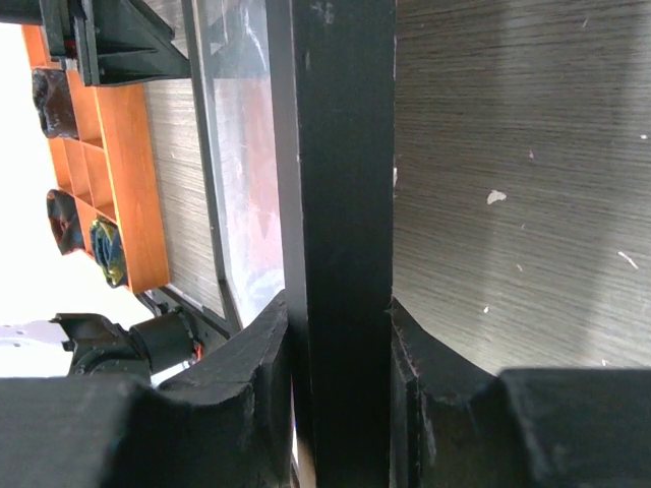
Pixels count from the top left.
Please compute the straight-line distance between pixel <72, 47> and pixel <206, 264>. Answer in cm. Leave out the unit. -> 23.4
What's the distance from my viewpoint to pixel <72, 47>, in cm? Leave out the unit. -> 32.1
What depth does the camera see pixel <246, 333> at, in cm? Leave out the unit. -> 10.5
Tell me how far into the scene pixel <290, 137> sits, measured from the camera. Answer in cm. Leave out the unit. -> 9.7
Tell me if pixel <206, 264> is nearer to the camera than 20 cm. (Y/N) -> N
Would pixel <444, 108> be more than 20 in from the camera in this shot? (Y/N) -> N
